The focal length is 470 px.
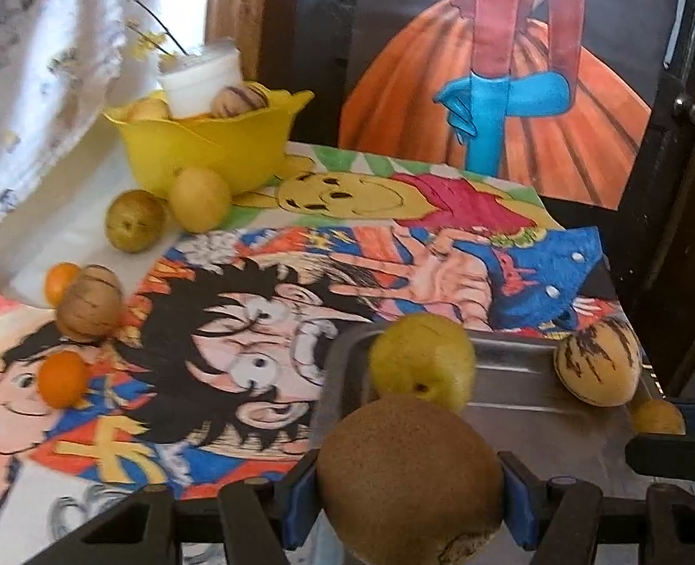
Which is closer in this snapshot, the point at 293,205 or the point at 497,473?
the point at 497,473

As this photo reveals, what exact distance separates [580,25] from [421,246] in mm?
637

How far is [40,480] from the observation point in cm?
16.6

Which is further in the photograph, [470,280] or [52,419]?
[470,280]

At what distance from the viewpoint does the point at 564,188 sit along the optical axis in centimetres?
83.6

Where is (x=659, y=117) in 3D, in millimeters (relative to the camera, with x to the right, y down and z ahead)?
(609, -363, 734)

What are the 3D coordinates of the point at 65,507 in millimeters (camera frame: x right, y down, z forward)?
(-130, 92, 158)

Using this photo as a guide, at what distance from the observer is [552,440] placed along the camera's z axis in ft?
0.713

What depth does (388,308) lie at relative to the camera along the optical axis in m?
0.318

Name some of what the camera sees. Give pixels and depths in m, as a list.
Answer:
- metal tray (531,415): 0.233 m
- yellow-green fruit (423,360): 0.204 m
- kiwi (409,493): 0.103 m
- striped melon-like fruit (597,360): 0.217 m
- cartoon-covered desk (257,303): 0.309 m
- yellow bowl (207,145): 0.383 m

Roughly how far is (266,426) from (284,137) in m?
0.315

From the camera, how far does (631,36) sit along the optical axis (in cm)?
65.7

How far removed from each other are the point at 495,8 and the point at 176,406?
772 millimetres

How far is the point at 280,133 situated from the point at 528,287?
0.273m

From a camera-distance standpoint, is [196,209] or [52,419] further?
[196,209]

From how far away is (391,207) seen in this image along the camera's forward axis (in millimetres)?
464

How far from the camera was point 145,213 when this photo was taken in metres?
0.345

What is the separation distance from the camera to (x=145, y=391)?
231 mm
